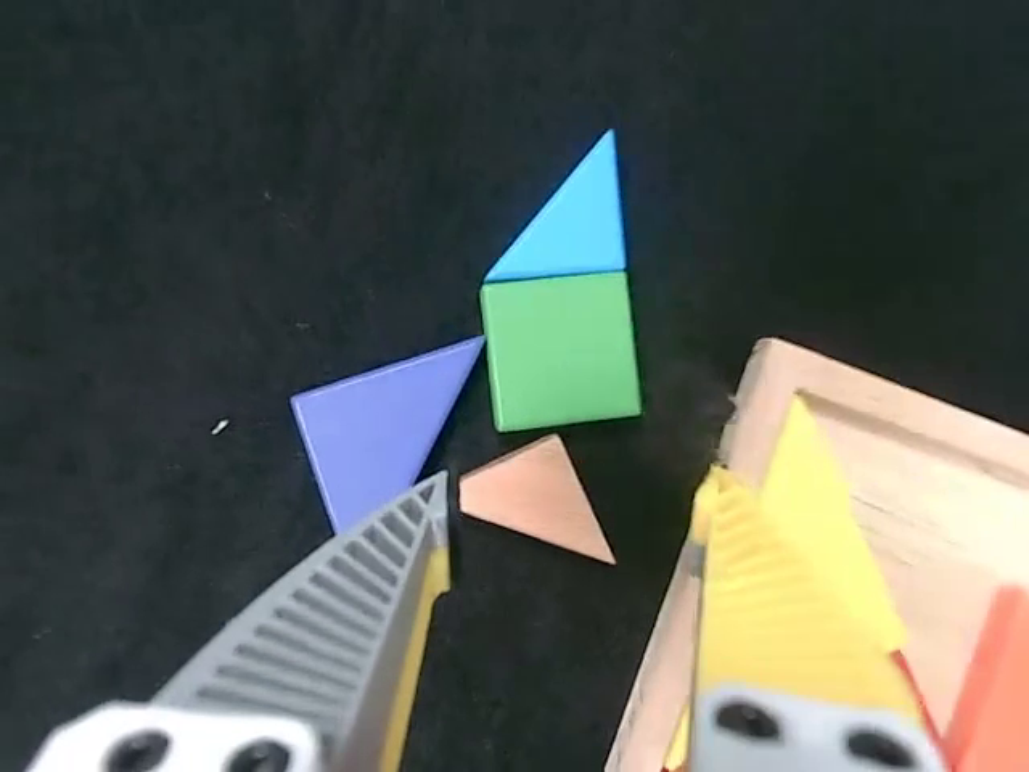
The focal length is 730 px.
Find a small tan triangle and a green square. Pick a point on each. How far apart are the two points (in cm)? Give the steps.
Small tan triangle: pixel (526, 491), depth ≈ 16.5 cm
Green square: pixel (558, 333), depth ≈ 16.5 cm
Difference in the image plane ≈ 3.6 cm
Depth difference = 16.5 - 16.5 = 0.0 cm
Total distance = √(difference in the image plane² + depth difference²) = √(3.6² + 0.0²) = 3.6 cm
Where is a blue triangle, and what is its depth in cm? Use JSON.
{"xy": [370, 427], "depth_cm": 16.3}
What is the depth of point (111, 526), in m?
0.166
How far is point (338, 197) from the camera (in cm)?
16.9
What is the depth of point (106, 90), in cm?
16.5
